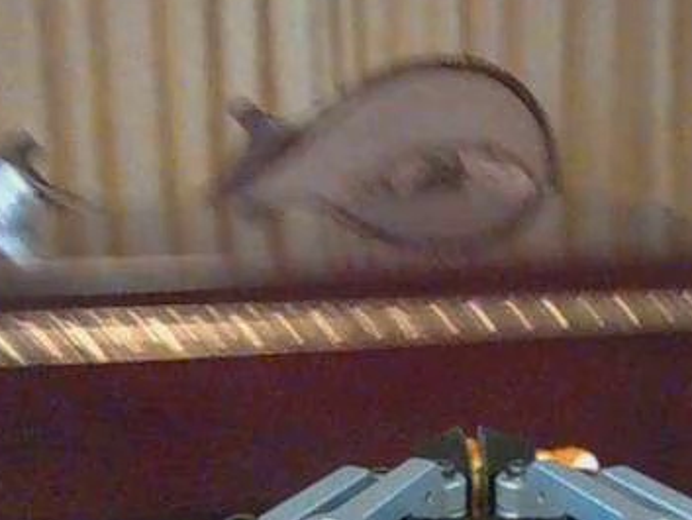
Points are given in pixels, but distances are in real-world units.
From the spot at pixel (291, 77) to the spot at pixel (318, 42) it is fourteen centimetres.
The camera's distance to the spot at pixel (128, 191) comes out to two hundred fifty-four centimetres.
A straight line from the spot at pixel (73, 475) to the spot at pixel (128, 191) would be two hundred eighteen centimetres long.
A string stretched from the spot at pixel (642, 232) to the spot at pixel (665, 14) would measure two hundred twenty-seven centimetres.
